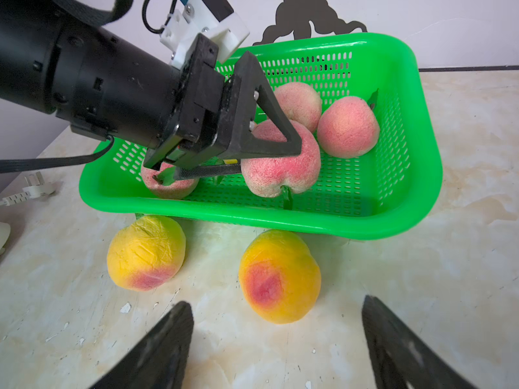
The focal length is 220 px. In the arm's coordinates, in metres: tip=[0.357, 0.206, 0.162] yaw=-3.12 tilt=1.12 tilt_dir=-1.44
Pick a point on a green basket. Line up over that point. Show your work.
Green basket: pixel (373, 193)
Spot straight below the gripper: (310, 341)
Error right in the picture: about 0.090 m
Error up in the picture: about 0.141 m
Picture right, in the arm's axes = (cos(yaw), sin(yaw)) = (cos(-3.12), sin(-3.12)) = (-1.000, -0.022)
Picture up, in the arm's axes = (-sin(yaw), cos(yaw)) = (0.022, -1.000)
Move = error right * picture right + error up * picture up = 0.090 * (-1.000, -0.022) + 0.141 * (0.022, -1.000) = (-0.087, -0.143) m
Goal = tip + move = (0.357, 0.206) + (-0.087, -0.143) = (0.270, 0.063) m
Length of the move = sqrt((-0.087)^2 + (-0.143)^2) = 0.167 m
Lined up before moving (within 0.02 m)? 0.167 >= 0.02, so no
